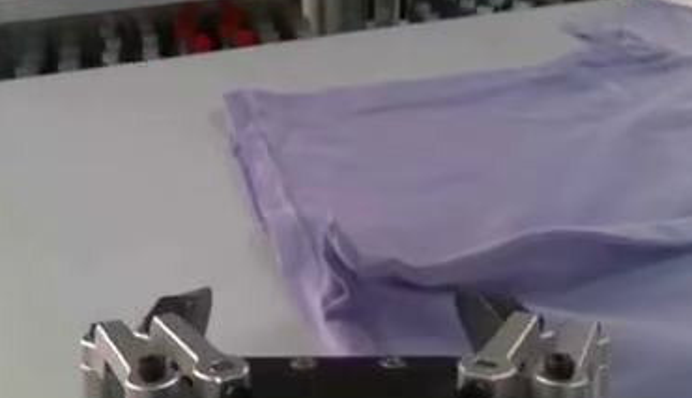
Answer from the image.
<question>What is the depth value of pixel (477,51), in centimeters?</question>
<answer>54 centimeters or so.</answer>
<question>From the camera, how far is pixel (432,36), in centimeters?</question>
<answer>It's 56 centimeters away.</answer>
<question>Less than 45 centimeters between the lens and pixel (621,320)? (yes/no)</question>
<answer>Yes</answer>
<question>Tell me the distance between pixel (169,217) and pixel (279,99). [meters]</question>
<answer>Roughly 0.15 meters in a straight line.</answer>
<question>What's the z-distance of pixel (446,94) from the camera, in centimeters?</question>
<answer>46 centimeters or so.</answer>
